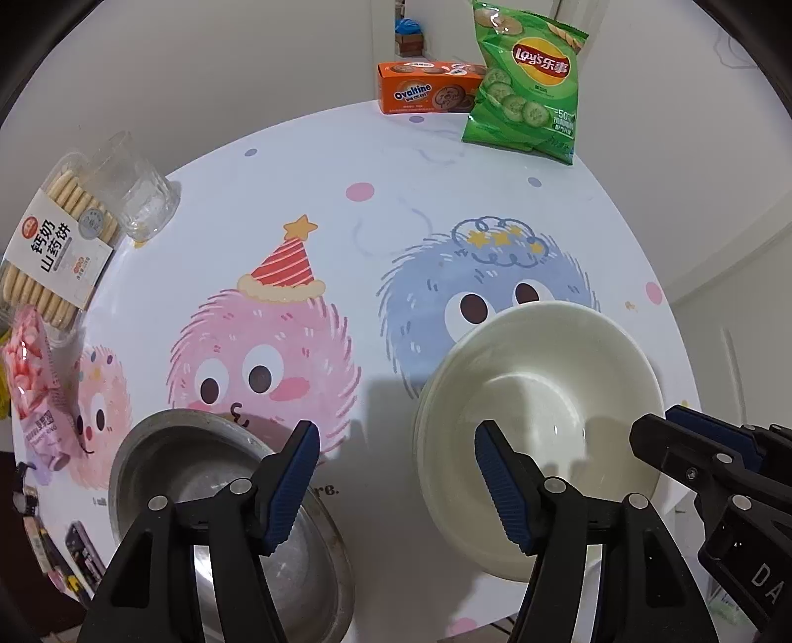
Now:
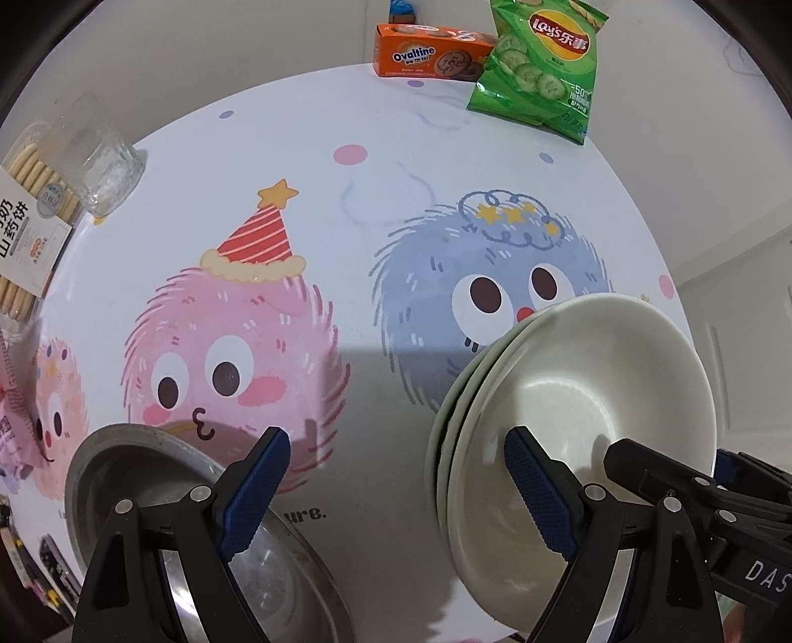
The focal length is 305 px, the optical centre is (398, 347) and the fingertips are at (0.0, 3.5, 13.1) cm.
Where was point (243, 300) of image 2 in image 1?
[275, 316]
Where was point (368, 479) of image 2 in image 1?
[374, 460]
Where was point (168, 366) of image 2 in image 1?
[210, 369]
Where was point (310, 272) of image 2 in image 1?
[328, 294]
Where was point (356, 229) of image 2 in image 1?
[365, 257]
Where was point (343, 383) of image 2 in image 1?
[355, 382]
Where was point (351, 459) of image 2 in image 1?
[362, 445]
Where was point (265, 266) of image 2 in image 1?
[292, 289]
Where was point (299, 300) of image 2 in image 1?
[320, 317]
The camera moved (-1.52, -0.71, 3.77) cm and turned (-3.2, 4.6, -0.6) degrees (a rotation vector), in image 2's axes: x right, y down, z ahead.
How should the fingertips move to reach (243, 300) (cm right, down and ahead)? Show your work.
Match in image 1: (275, 316)
Lens distortion: too large to triangulate
Depth ≈ 16.1 cm
Right of the camera ≈ -9.0 cm
Down from the camera ≈ -2.8 cm
Offset = (right, down, depth) - fingertips = (-9.0, -2.8, 16.1) - (0.0, 3.5, 13.1) = (-9.0, -6.3, 3.0) cm
If I closed now, would that point be between the fingertips? no
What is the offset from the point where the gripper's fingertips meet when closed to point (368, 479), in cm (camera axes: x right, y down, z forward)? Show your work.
Match in image 1: (374, 460)
Lens distortion: too large to triangulate
Depth ≈ 14.9 cm
Right of the camera ≈ -1.6 cm
Down from the camera ≈ 6.9 cm
Offset = (right, down, depth) - fingertips = (-1.6, 6.9, 14.9) - (0.0, 3.5, 13.1) = (-1.6, 3.4, 1.8) cm
If I closed now, would that point be between the fingertips? no
